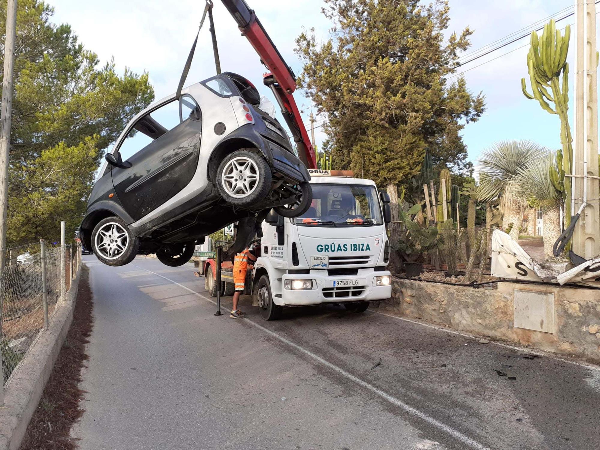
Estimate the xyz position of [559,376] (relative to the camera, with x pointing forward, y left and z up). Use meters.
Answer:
(5.11, -2.94, -1.72)

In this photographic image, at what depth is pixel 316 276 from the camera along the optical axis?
7.79m

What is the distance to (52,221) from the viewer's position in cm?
1288

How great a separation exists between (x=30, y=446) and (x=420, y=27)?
15.3 m

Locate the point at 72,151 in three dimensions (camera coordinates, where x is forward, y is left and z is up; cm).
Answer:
(1182, 597, 194)

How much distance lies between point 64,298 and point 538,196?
10690mm

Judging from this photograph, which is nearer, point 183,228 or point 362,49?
point 183,228

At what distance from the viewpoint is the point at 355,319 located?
8688 millimetres

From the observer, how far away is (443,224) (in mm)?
11469

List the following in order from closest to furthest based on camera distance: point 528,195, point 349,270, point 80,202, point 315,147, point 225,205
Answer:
1. point 225,205
2. point 349,270
3. point 528,195
4. point 80,202
5. point 315,147

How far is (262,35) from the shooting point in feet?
23.2

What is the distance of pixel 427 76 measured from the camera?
1464 cm

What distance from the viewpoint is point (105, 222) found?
5148 millimetres

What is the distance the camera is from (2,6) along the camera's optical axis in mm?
12258

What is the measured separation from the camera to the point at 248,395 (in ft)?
15.9

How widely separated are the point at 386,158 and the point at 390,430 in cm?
1154

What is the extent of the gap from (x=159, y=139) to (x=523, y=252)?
5.14 metres

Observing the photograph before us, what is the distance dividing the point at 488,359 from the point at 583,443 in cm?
229

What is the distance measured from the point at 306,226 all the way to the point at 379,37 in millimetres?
9490

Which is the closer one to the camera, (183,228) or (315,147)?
(183,228)

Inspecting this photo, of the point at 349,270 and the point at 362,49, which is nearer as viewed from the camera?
the point at 349,270

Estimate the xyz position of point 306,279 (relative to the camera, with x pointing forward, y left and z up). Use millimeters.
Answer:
(7738, -111, -931)

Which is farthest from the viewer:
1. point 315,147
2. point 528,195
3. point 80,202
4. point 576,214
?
point 315,147
